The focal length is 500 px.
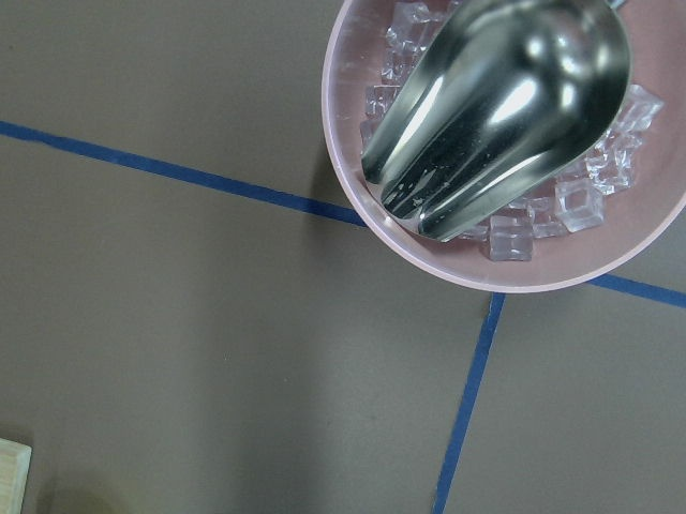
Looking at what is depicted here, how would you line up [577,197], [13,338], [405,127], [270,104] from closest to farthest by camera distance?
[405,127], [577,197], [270,104], [13,338]

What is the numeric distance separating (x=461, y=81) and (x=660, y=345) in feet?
0.798

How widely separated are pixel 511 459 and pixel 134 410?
283 millimetres

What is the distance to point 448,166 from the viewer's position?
28.1 cm

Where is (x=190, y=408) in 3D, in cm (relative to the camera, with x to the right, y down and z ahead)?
(-11.6, 11.5, 37.2)

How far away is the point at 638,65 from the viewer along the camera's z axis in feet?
0.968

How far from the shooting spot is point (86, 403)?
1.229ft

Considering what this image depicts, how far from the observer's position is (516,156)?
0.886 ft

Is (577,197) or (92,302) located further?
(92,302)

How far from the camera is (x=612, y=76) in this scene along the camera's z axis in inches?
9.77

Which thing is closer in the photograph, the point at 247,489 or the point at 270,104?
the point at 270,104

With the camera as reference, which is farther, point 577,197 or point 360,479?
point 360,479

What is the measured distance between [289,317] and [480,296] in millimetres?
139

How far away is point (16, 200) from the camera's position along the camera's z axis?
36.3 cm

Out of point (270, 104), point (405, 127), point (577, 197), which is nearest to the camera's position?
point (405, 127)

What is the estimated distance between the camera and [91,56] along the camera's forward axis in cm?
35.2

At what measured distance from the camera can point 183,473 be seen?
376 millimetres

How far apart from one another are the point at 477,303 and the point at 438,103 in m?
0.152

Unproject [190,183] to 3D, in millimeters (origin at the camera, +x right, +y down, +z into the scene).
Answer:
(-111, -52, 357)

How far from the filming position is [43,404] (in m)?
0.376

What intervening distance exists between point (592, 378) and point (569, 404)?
0.081 feet

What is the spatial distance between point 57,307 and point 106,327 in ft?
0.130

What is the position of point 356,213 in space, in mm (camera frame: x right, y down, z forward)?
(9, -30, 354)
